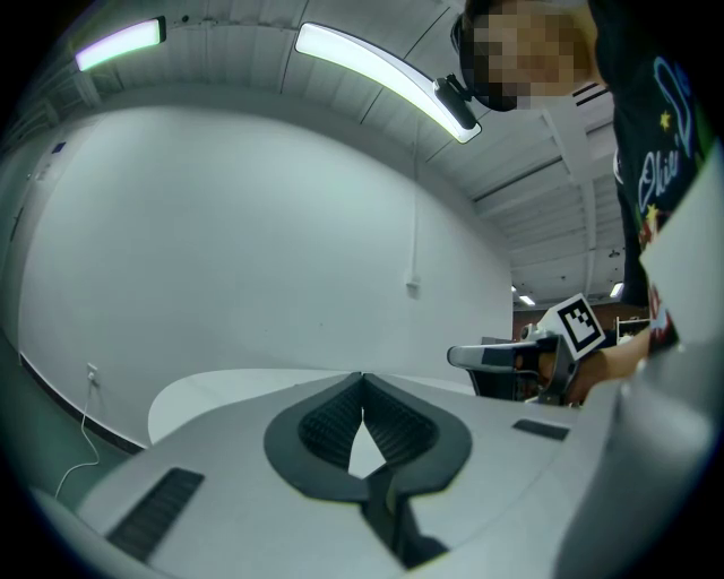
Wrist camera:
**Need depth of the spot at [465, 256] from the camera. Answer in inches. Round it. Leave out the unit.**
57

**Need depth of the spot at [390, 259] from the camera. Answer in inches. Round it. Leave out the unit.**
41

**Need depth of the spot at [294, 351] from the camera. Answer in inches. Round it. Leave out the unit.**
29

**Need depth of the spot at [261, 181] from the camera. Answer in inches. Round it. Leave out the unit.**
29

**Need depth of the spot at [209, 361] from the camera. Answer in inches. Round it. Leave out the unit.**
22

**Need depth of the spot at [481, 183] from the camera. Answer in inches. Round it. Leave out the unit.**
58

